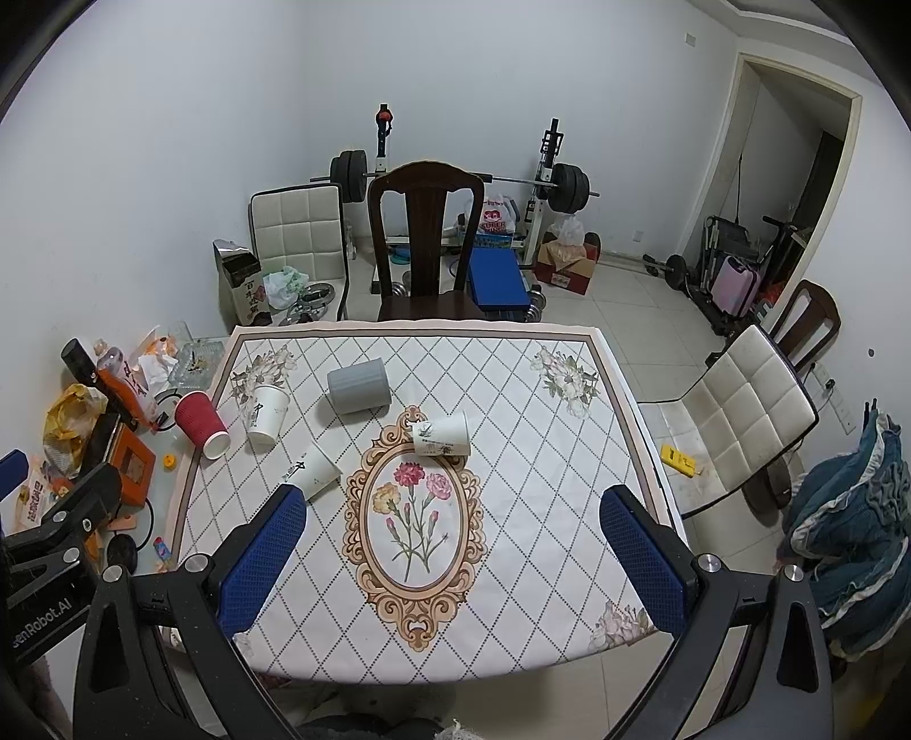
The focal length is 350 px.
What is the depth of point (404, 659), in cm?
35.6
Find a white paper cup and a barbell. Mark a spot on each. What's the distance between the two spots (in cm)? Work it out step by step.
White paper cup: at (444, 435), depth: about 52.6 cm
Barbell: at (567, 186), depth: about 167.5 cm
Difference across the image: about 137.6 cm
Depth difference = 167.5 - 52.6 = 114.9 cm
Total distance = sqrt(difference across the image^2 + depth difference^2) = sqrt(137.6^2 + 114.9^2) = 179.3 cm
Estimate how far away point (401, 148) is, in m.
1.783
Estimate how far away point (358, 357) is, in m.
0.692
